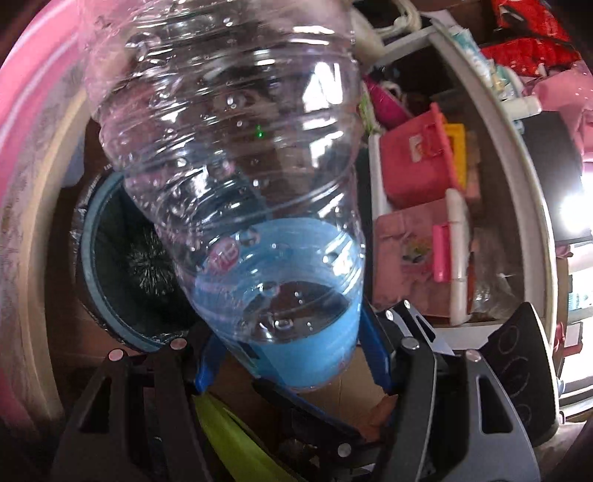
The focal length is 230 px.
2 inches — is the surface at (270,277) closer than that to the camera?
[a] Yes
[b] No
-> b
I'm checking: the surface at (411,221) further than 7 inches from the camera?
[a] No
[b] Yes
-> b
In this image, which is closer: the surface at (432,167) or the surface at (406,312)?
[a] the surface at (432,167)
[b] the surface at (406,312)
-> b
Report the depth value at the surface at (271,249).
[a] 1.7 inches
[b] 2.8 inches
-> b
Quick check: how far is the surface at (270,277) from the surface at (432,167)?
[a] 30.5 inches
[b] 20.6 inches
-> b
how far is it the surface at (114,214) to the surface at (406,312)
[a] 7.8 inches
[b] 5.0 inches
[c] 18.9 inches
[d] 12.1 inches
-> d
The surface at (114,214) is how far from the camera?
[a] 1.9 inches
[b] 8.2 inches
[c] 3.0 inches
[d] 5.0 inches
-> b
